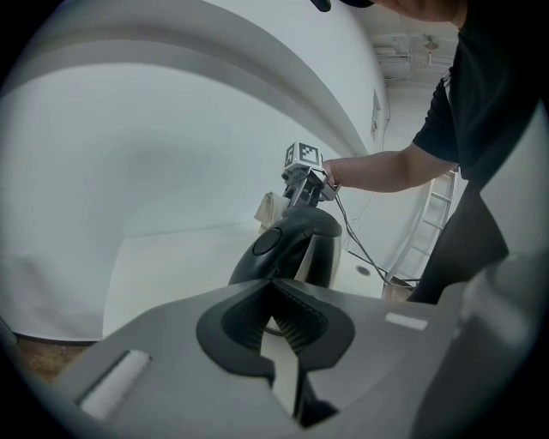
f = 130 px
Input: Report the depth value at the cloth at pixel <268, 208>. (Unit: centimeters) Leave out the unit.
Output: 25.6
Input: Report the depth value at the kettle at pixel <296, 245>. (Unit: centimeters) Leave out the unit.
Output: 12.7
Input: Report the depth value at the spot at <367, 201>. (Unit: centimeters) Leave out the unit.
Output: 161.4
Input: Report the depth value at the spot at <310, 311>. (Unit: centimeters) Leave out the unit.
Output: 6.0
